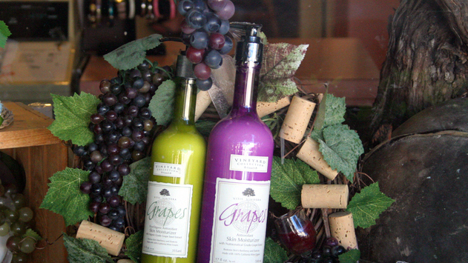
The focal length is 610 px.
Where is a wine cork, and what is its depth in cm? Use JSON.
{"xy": [101, 236], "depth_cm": 57.8}
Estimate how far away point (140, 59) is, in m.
0.567
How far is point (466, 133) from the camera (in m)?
0.588
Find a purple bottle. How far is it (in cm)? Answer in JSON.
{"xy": [237, 188], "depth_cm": 53.2}
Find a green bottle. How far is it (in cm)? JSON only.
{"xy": [175, 190], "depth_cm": 54.3}
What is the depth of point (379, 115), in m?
0.684
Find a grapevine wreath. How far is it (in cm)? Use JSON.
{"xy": [293, 179], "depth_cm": 59.5}
